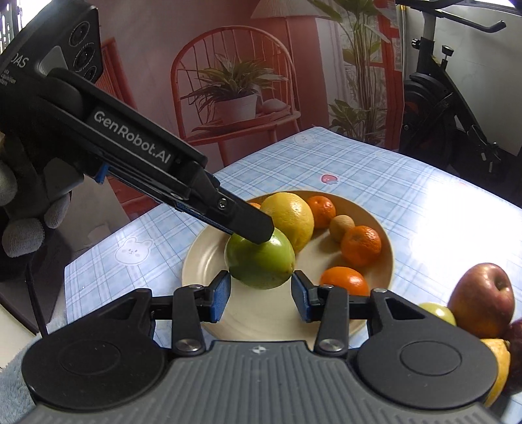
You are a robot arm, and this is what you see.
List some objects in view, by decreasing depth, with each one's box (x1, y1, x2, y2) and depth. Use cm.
- potted green plant: [308, 0, 391, 145], 85.8 cm
- black exercise bike: [397, 0, 516, 198], 77.9 cm
- potted green plant: [182, 54, 287, 124], 70.4 cm
- red wooden chair: [171, 25, 300, 166], 62.0 cm
- yellow fruit: [329, 215, 355, 243], 23.1 cm
- yellow fruit: [260, 192, 314, 254], 21.2 cm
- beige round plate: [182, 190, 393, 348], 19.6 cm

